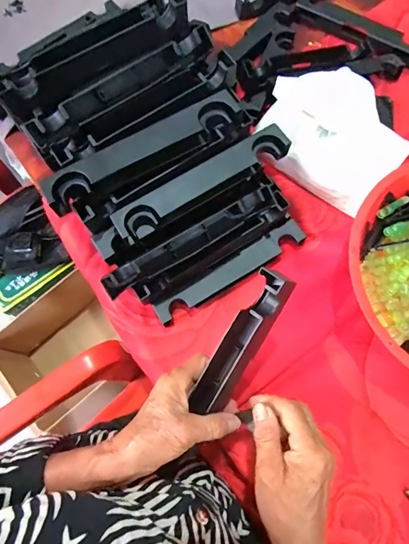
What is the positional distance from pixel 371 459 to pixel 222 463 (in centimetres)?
16.4

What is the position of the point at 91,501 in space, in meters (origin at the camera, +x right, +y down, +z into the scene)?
(-0.078, 0.159, 0.255)

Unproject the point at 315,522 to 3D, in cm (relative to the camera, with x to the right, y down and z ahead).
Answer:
(8.4, 18.9, 27.7)

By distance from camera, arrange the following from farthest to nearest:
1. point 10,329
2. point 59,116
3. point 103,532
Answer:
point 10,329 > point 59,116 > point 103,532

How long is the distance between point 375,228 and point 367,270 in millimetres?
50

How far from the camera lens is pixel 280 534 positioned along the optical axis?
0.28m

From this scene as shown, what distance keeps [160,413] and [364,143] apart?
35.4 centimetres

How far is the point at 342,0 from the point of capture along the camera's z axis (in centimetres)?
57.5

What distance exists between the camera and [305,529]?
0.27 meters

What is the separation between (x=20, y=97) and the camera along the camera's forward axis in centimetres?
33.3

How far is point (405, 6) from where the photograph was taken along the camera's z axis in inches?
22.31

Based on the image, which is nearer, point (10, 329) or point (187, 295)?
point (187, 295)

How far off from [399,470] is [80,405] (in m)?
0.57

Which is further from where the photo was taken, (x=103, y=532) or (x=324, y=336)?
(x=324, y=336)

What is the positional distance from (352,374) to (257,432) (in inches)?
6.01

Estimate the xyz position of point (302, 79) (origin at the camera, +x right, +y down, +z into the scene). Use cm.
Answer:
(9.8, -19.4, 37.1)

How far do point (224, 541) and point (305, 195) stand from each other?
37.5cm

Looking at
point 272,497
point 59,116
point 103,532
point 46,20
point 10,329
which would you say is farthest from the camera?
point 10,329

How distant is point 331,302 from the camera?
1.394ft

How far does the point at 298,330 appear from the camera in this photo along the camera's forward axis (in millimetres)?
424

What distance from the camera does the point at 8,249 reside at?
0.87 metres

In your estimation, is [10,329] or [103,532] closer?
[103,532]

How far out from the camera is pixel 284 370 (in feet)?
1.36
